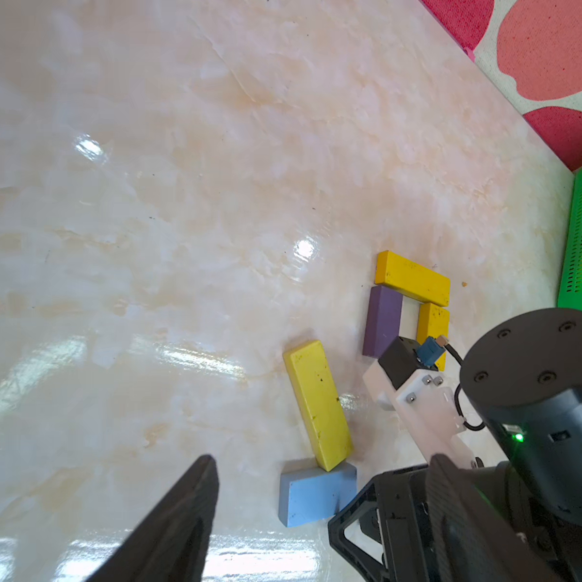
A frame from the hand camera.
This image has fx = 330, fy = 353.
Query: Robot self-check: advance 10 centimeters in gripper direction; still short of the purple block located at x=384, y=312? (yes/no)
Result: Yes
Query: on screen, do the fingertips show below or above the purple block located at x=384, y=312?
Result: Below
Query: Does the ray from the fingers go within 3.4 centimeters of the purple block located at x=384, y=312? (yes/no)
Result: No
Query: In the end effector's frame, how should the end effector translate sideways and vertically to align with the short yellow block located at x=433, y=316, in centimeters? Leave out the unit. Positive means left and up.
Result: (-10.8, -8.6)
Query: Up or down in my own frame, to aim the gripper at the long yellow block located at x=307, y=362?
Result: down
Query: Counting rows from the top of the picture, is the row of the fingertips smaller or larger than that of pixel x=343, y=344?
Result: Larger
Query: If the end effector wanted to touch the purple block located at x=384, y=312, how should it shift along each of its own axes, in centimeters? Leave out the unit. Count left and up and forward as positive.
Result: (-5.3, -6.4, 19.0)
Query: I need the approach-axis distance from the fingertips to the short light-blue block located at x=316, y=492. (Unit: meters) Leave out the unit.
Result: 0.085
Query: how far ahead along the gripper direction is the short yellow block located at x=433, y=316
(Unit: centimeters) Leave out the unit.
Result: 21.8
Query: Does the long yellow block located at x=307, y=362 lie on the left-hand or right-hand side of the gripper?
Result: left
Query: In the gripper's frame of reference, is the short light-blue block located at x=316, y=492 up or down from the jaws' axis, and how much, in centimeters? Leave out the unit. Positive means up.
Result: -14.3
